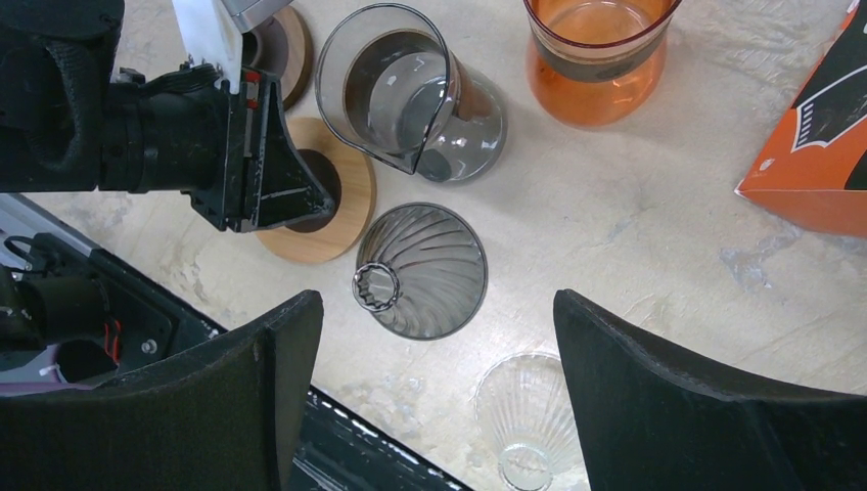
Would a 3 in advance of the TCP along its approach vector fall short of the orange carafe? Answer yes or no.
Yes.

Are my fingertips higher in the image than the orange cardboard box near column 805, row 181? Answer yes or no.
No.

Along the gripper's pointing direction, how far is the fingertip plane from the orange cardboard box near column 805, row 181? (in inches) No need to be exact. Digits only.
3

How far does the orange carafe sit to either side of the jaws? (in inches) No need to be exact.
right: 3

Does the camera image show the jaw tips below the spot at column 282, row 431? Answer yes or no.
No.

